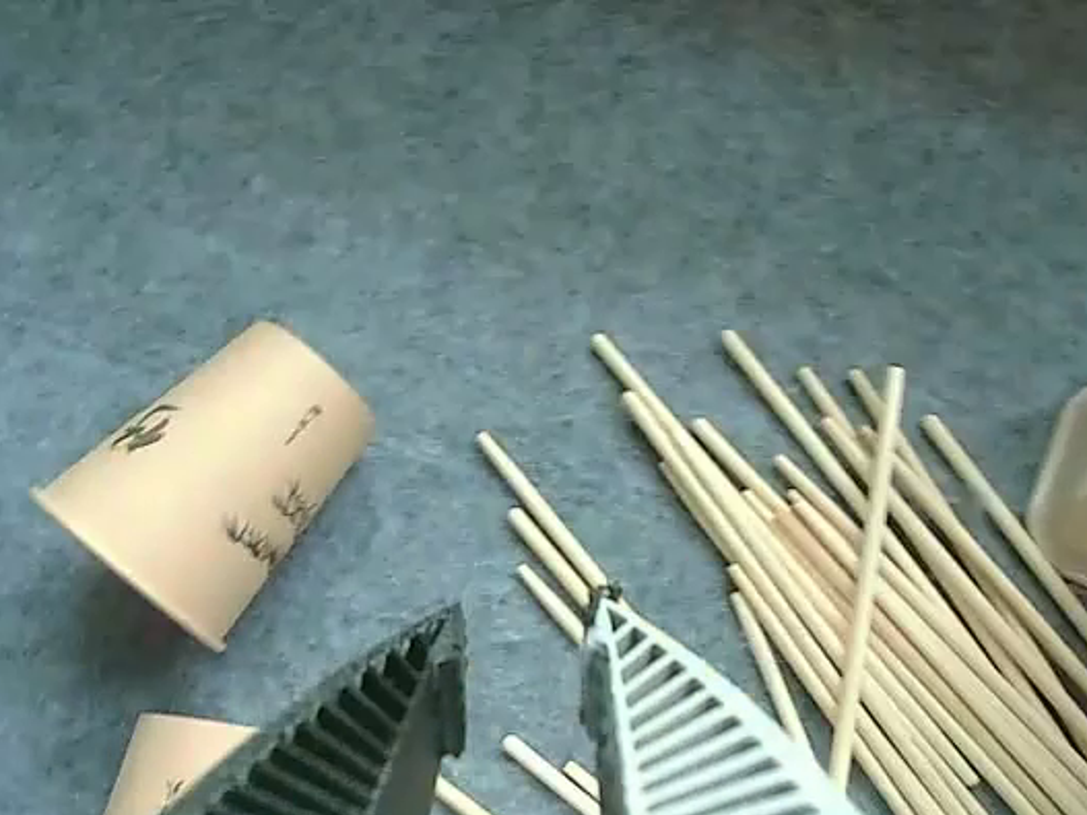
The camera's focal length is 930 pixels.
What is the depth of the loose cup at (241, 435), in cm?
26.5
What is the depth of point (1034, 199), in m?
0.35
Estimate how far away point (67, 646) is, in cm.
31.5
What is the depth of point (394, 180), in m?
0.36
